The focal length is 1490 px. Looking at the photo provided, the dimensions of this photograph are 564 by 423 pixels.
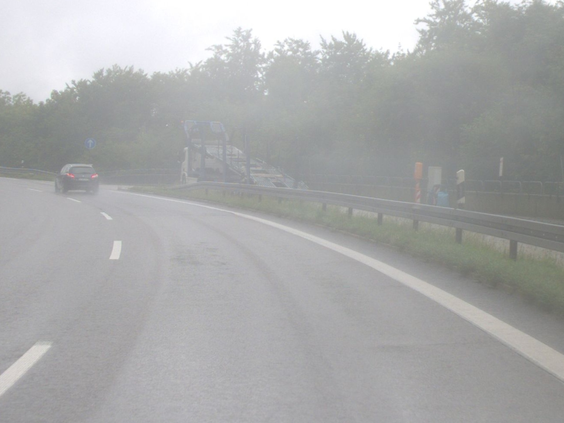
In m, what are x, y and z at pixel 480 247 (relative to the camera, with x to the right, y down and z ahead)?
(3.12, 0.57, 23.33)

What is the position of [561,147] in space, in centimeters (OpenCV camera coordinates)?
(1072, -245, 5681)

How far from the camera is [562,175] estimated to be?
57.0m

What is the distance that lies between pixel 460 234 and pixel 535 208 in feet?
76.0

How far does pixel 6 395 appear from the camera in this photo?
1004cm

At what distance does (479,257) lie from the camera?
20.9 m

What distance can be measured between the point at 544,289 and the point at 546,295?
108 millimetres

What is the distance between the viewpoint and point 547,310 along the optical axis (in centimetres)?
1573

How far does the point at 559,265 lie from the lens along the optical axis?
62.9 feet

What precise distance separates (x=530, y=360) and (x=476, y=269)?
27.7 feet

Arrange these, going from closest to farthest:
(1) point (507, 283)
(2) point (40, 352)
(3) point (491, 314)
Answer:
(2) point (40, 352) → (3) point (491, 314) → (1) point (507, 283)

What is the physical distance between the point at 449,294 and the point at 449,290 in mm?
706

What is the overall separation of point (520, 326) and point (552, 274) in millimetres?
3656

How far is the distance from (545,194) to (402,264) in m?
25.1

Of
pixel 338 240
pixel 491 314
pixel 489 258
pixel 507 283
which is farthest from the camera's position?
pixel 338 240

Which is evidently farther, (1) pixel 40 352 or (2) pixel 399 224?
(2) pixel 399 224

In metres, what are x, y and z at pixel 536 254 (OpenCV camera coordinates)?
(3.57, 0.60, 20.79)

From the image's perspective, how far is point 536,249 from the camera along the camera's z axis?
68.1ft

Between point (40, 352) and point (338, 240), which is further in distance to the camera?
point (338, 240)

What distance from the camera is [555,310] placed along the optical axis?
15.6m

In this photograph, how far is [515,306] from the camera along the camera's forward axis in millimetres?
16095

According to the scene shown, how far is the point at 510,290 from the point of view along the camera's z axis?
1823 centimetres
